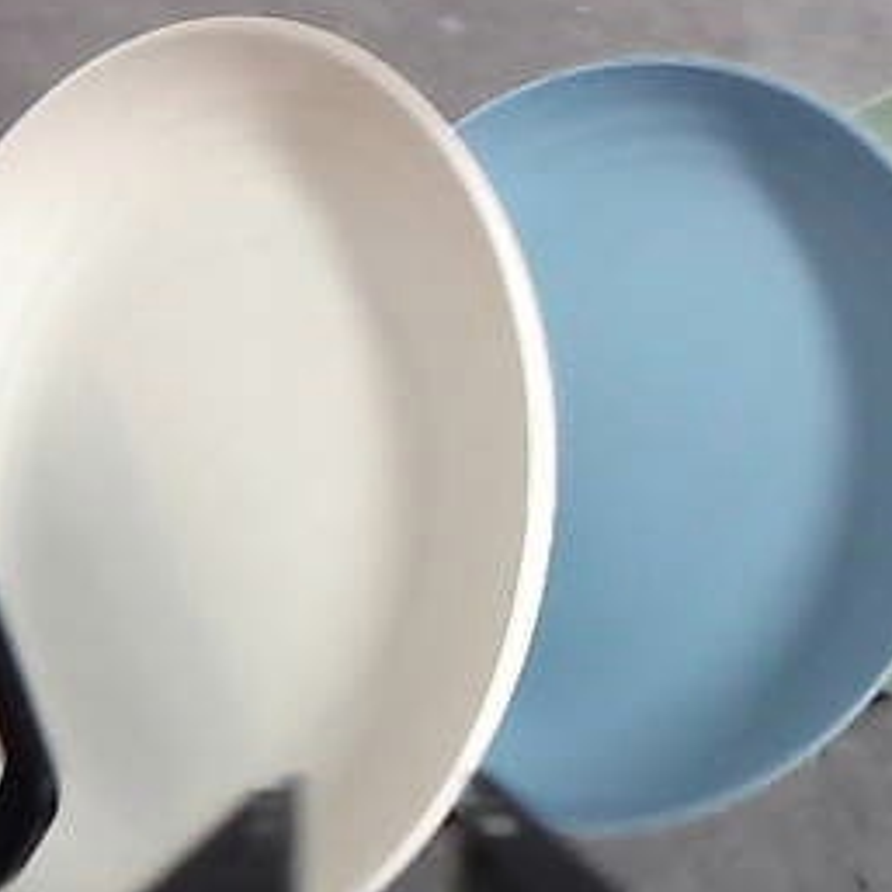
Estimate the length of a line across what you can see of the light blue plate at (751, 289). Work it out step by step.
Real size: about 18.4 cm
Edge pixels: (714, 64), (742, 792)
Size in pixels = sqrt((742 - 714)^2 + (792 - 64)^2) = 729 px
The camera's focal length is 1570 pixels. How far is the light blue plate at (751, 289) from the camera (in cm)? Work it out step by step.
Depth = focal length * real size / size in pixels = 1570 * 18.4 / 729 = 39.6 cm
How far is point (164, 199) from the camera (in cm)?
37.0
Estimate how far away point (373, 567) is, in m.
0.326
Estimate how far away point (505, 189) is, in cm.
44.0
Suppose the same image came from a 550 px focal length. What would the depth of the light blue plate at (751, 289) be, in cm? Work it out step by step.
Depth = focal length * real size / size in pixels = 550 * 18.4 / 729 = 13.9 cm
